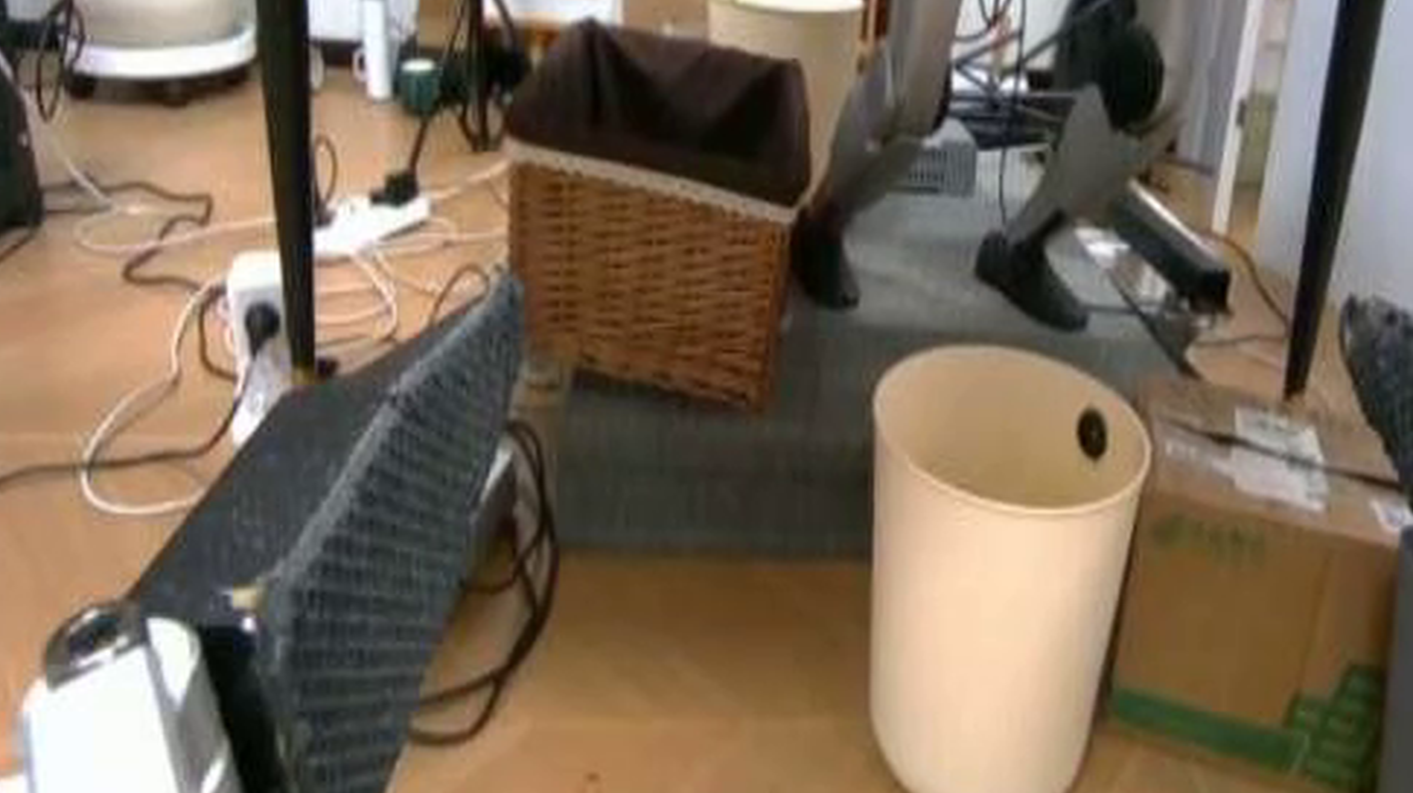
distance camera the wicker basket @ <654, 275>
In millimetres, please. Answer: 1009
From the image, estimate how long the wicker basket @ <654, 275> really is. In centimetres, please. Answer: 28.7
